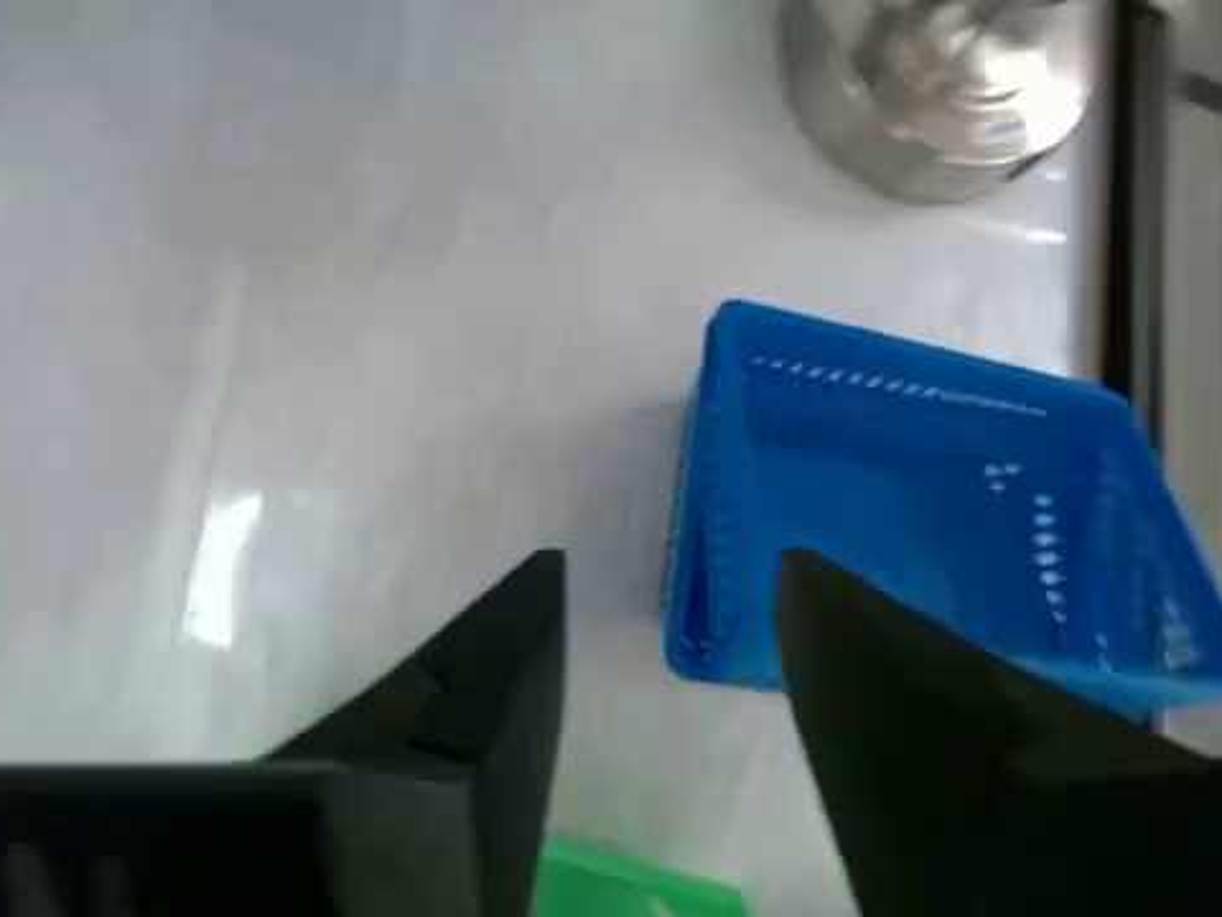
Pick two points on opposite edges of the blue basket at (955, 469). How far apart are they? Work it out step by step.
Actual span ~ 16.3 cm
Opposite edges: (681, 486), (1201, 552)
Span in pixels = sqrt((1201 - 681)**2 + (552 - 486)**2) = 524 px
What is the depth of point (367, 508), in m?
0.283
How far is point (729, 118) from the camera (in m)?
0.341
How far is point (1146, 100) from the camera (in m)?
0.383
